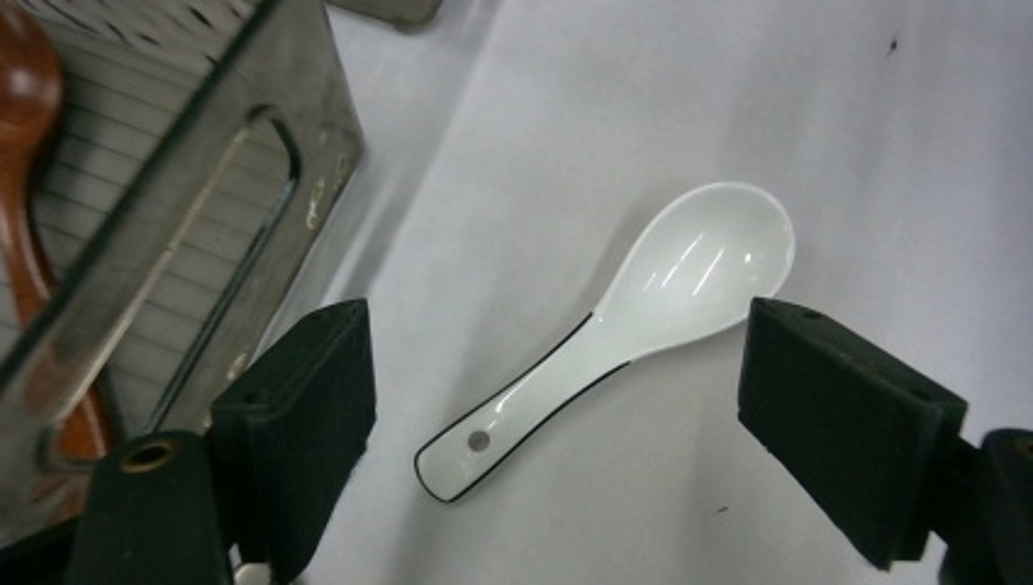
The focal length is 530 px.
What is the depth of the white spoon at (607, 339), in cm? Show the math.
Real size ≈ 13.5 cm
Edges: (424, 486), (778, 203)
Size in pixels = √((778 − 424)² + (486 − 203)²) = 453 px
Distance = focal length × real size ÷ size in pixels = 530 × 13.5 ÷ 453 = 15.8 cm
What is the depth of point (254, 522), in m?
0.062
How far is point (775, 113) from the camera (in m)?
0.203
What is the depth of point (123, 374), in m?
0.152
